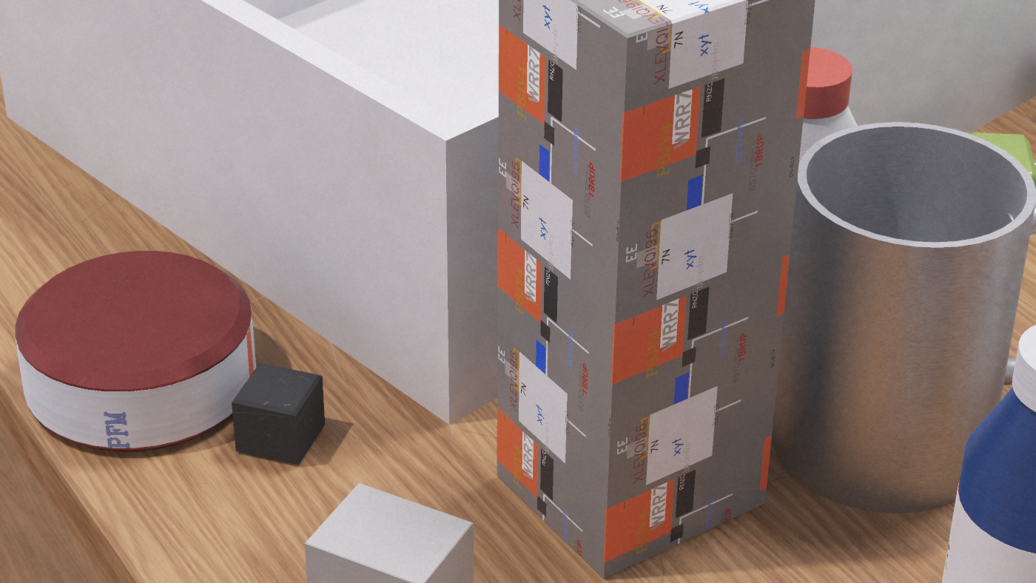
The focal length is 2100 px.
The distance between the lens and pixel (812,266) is 69 cm.
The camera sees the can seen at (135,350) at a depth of 74 cm.
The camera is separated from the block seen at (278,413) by 73 cm.
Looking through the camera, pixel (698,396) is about 68 cm away.
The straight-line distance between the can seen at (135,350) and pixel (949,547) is 29 cm.
